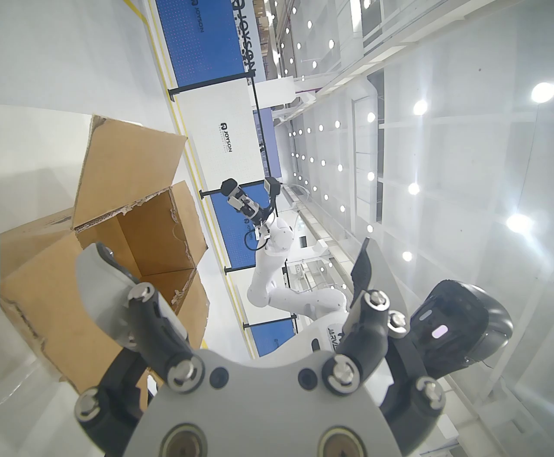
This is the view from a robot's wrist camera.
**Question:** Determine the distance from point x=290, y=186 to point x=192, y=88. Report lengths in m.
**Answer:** 6.72

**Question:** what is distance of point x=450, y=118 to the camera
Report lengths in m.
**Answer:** 4.06

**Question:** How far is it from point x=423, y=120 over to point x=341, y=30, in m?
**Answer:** 3.64

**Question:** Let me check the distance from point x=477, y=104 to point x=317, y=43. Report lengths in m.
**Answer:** 5.55

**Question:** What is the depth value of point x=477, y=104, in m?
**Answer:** 3.58

